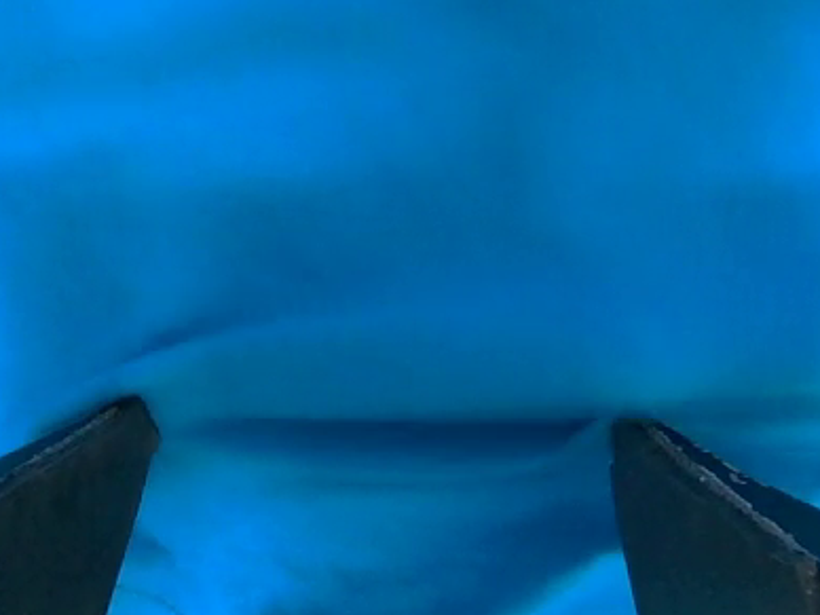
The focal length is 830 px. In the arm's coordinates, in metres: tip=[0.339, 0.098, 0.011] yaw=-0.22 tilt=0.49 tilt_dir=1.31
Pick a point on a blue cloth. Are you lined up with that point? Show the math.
Blue cloth: at (404, 146)
Where the gripper would land: (376, 420)
Error right in the image ~ 0.005 m
Error up in the image ~ 0.050 m
Image right, in the arm's axes = (cos(yaw), sin(yaw)) = (cos(-0.22), sin(-0.22)) = (0.976, -0.218)
Image up, in the arm's axes = (-sin(yaw), cos(yaw)) = (0.218, 0.976)
Move = error right * image right + error up * image up = 0.005 * (0.976, -0.218) + 0.050 * (0.218, 0.976) = (0.016, 0.048) m
Target = tip + move = (0.339, 0.098) + (0.016, 0.048) = (0.355, 0.146) m
Distance to move = sqrt(0.016**2 + 0.048**2) = 0.051 m
Lined up (within 0.02 m)? 0.051 >= 0.02, so no
